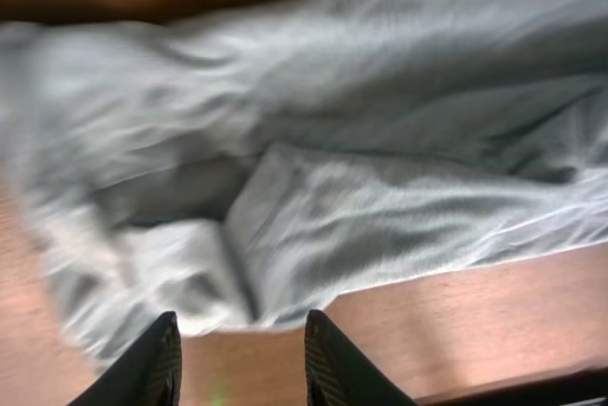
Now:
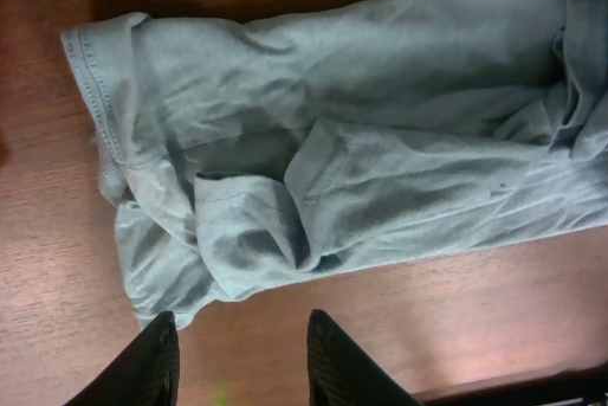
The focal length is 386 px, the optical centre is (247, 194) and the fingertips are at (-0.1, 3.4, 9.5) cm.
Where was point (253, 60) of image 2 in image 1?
[181, 76]
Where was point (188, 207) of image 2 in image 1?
[118, 256]
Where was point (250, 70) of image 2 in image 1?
[179, 87]
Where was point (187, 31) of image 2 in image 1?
[85, 45]
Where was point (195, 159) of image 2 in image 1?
[123, 197]
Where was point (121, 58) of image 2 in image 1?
out of view
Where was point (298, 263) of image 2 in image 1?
[255, 316]
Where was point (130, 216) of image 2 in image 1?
[54, 265]
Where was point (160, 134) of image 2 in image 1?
[71, 173]
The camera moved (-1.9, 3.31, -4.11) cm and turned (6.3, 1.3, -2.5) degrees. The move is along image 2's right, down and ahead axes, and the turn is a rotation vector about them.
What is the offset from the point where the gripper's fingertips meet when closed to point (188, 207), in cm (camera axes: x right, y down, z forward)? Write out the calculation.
Same point in image 1: (118, 256)
Lens distortion: small
With the camera's turn undone = (118, 256) rotated by (-6.3, -1.3, 2.5) degrees = (101, 295)
Disparity in y = 295 - 207 = 88 px
Pixels from centre = 295 - 194 = 101 px
Depth = (focal length * move down - pixels from centre * move ahead) / disparity = (386 * 3.31 - 101 * (-4.11)) / 88 = (1277.66 - (-415.11)) / 88 = 1692.77 / 88 = 19.2 cm
Right of the camera = (x - centre x) * depth / focal length = (188 - 247) * 19.2 / 386 = -2.9 cm
Down from the camera = (y - centre y) * depth / focal length = (207 - 194) * 19.2 / 386 = 0.6 cm
Offset = (right, down, depth) - fingertips = (-2.9, 0.6, 19.2) - (-0.1, 3.4, 9.5) = (-2.8, -2.8, 9.7) cm
Between the fingers? no
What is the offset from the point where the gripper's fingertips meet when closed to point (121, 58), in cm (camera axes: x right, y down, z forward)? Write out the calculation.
Same point in image 1: out of view, so can't triangulate
Estimated depth ≈ 16.2 cm
Right of the camera = (x - centre x) * depth / focal length = (121 - 247) * 16.2 / 386 = -5.3 cm
Down from the camera = (y - centre y) * depth / focal length = (58 - 194) * 16.2 / 386 = -5.7 cm
Offset = (right, down, depth) - fingertips = (-5.3, -5.7, 16.2) - (-0.1, 3.4, 9.5) = (-5.2, -9.1, 6.7) cm
Between the fingers? no
